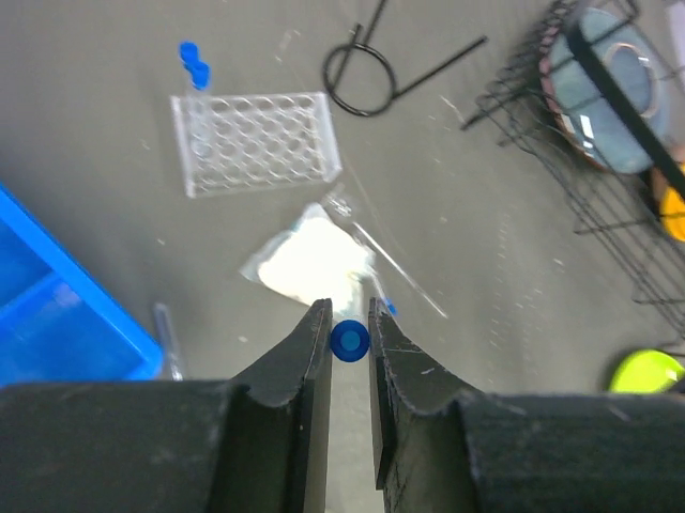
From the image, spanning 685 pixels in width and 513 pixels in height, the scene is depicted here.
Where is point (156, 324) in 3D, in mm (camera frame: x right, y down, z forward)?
(-155, 55, 338)

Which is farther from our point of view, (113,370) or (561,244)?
(561,244)

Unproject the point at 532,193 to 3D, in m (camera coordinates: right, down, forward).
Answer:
(0.220, -0.075, 0.496)

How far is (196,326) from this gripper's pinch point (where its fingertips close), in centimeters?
23.9

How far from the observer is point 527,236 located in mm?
483

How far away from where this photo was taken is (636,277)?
0.533 meters

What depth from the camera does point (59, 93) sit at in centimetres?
34.0

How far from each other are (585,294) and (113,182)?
51.7cm

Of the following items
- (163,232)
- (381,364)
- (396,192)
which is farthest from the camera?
(396,192)

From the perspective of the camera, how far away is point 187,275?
1.156 feet

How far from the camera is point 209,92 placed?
0.382 m

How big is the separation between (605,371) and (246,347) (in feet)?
1.372

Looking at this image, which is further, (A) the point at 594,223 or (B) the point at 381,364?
(A) the point at 594,223

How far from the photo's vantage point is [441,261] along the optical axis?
0.438 metres

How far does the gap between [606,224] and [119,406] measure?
609 millimetres

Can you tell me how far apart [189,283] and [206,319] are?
1.29 inches

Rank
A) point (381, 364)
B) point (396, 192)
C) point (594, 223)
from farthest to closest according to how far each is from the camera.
point (594, 223) → point (396, 192) → point (381, 364)

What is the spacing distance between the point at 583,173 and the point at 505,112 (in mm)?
133

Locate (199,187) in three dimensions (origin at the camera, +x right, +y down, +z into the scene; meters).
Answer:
(-0.130, -0.061, 0.365)

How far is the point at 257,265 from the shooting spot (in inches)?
14.61

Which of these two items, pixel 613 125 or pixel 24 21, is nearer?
pixel 24 21

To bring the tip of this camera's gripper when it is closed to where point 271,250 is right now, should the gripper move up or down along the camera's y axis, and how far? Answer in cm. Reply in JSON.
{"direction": "up", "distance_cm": 2.5}

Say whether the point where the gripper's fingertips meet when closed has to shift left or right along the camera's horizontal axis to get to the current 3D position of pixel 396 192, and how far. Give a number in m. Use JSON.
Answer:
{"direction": "right", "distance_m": 0.049}

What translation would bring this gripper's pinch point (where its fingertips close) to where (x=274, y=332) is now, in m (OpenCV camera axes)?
(-0.066, 0.048, 0.220)

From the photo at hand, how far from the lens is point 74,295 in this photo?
31.8 centimetres

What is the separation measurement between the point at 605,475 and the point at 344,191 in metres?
0.392

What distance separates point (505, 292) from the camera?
1.508ft
